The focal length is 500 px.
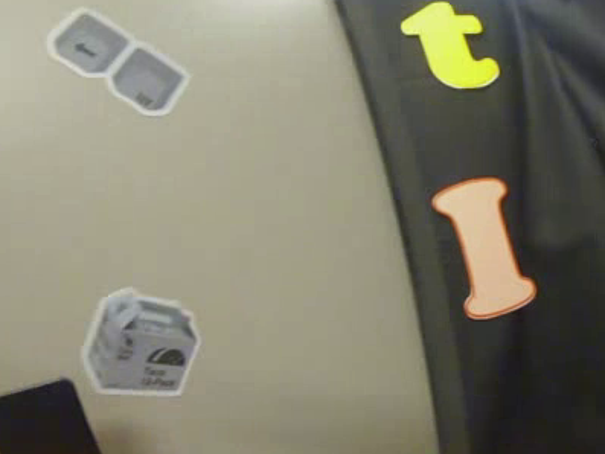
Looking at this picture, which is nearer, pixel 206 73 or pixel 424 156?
pixel 206 73

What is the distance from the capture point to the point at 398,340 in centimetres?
26.3

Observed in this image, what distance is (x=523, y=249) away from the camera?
3.234 ft

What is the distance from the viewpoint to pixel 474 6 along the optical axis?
113.6 centimetres

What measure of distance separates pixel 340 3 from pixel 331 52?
39 mm

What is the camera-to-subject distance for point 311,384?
253mm

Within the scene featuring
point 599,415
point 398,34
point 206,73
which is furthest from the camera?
point 398,34

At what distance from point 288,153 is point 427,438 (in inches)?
8.15

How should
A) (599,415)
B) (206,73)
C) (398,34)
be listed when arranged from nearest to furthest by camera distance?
1. (206,73)
2. (599,415)
3. (398,34)

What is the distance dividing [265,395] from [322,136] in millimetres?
164

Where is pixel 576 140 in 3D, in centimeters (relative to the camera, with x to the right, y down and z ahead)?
(64.5, -24.4, 100.3)

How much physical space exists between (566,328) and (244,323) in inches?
36.63

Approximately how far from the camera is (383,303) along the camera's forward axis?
0.26 meters

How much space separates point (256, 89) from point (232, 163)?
1.98 inches

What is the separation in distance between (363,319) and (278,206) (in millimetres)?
84

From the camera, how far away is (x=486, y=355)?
92.2cm

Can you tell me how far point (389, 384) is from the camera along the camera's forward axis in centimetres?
26.1

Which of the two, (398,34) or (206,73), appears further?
(398,34)

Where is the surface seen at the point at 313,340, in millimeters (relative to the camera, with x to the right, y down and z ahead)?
(6, 69, 255)

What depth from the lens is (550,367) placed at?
36.24 inches

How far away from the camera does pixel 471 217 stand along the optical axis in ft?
3.23

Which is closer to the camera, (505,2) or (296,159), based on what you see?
(296,159)

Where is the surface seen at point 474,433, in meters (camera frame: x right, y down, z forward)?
(0.370, 0.482, 0.890)
